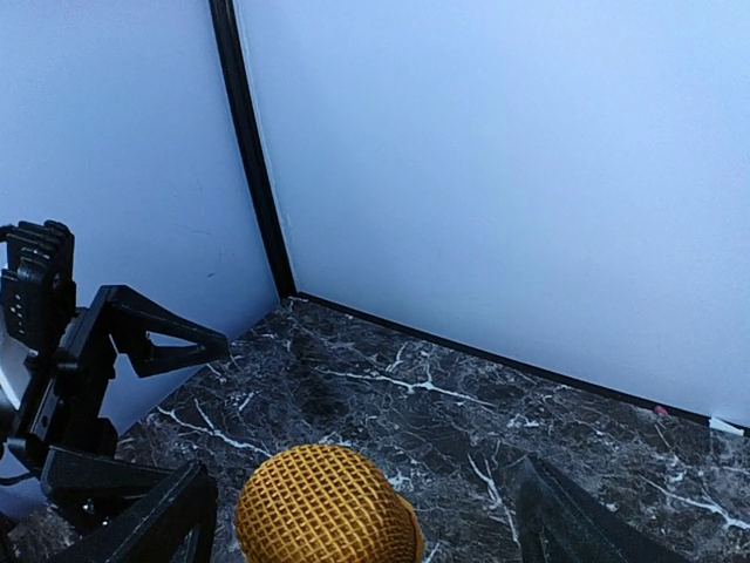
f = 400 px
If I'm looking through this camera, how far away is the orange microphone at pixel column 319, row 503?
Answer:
0.075 metres
